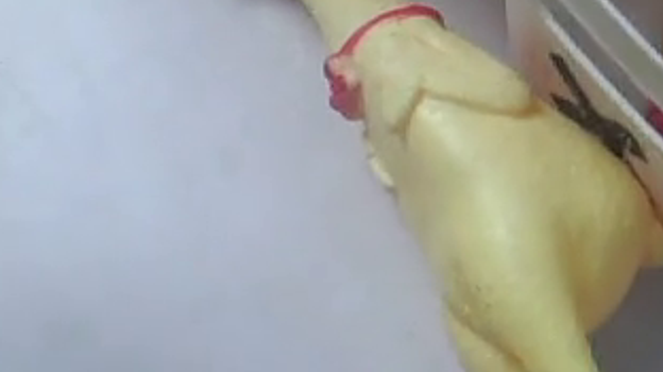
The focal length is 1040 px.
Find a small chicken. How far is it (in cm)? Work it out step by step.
Pixel: (536, 230)
Opposite edges: (421, 243), (585, 133)
Apparent span = sqrt((585 - 421)**2 + (243 - 133)**2) = 197 px
True span ~ 6.5 cm
Distance from the camera = focal length * true span / apparent span = 1040 * 6.5 / 197 = 34.3 cm
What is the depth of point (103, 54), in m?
0.422
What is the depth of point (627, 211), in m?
0.333
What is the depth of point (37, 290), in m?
0.399
